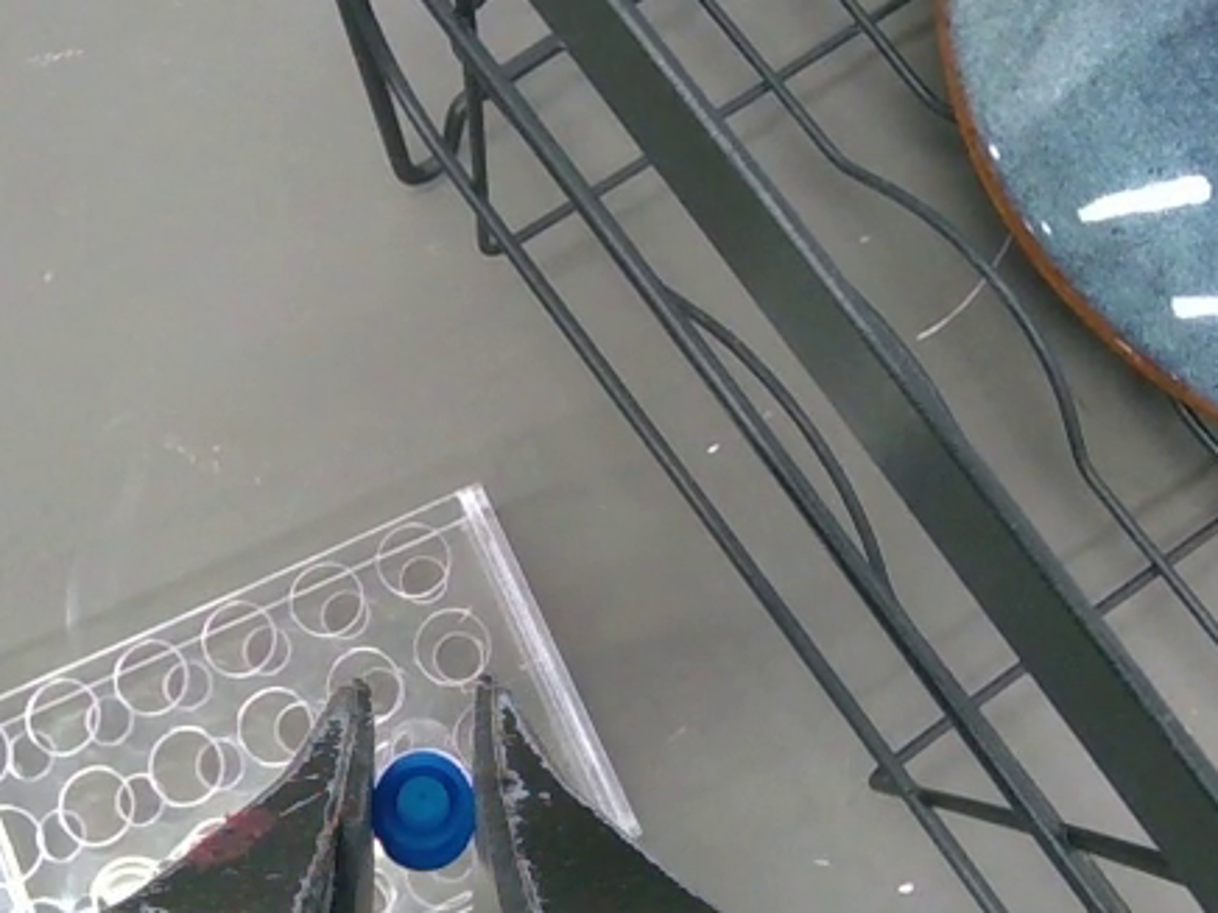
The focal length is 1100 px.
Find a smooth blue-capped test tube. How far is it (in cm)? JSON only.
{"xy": [420, 794], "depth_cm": 12.8}
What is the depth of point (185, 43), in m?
0.274
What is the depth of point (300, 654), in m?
0.246
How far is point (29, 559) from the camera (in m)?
0.253
